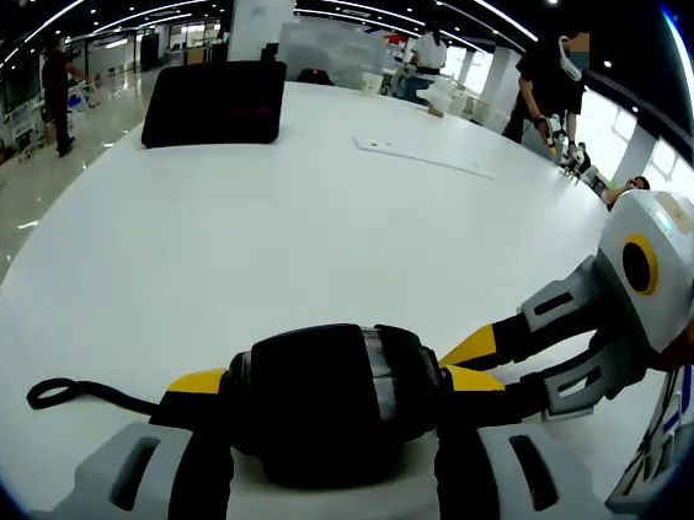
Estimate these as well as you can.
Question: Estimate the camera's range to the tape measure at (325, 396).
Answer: 6.6 centimetres.

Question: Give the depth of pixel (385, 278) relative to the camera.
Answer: 21.8 centimetres.

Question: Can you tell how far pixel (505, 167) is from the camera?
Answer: 57.4 centimetres.

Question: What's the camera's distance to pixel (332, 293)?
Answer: 19.7 centimetres.

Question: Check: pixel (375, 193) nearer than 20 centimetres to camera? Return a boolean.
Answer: False

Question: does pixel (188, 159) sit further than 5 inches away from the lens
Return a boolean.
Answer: True

